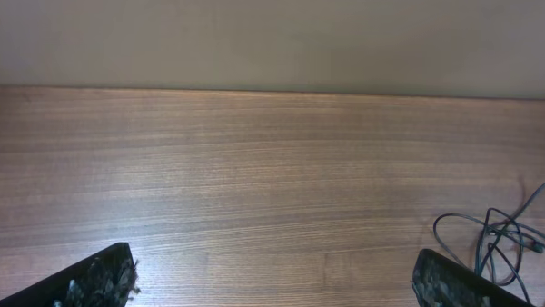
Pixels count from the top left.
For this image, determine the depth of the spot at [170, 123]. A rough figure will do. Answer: Around 0.50 m.
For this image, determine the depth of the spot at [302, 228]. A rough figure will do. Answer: Around 0.43 m.
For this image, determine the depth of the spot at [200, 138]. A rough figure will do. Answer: Around 0.49 m.
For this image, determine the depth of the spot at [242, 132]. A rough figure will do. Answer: Around 0.50 m.
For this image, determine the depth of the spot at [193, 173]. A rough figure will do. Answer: Around 0.46 m.
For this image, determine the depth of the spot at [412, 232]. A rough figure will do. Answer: Around 0.44 m.
